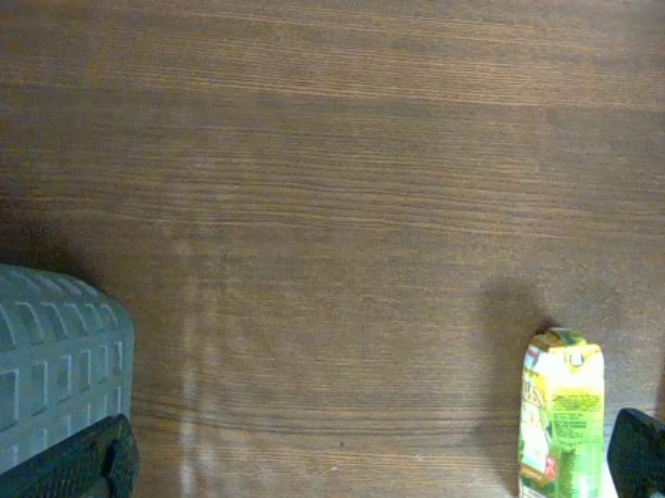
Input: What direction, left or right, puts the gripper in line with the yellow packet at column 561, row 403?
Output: right
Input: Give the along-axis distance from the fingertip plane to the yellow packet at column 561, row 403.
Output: 181 millimeters
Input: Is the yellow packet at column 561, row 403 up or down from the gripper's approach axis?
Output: down
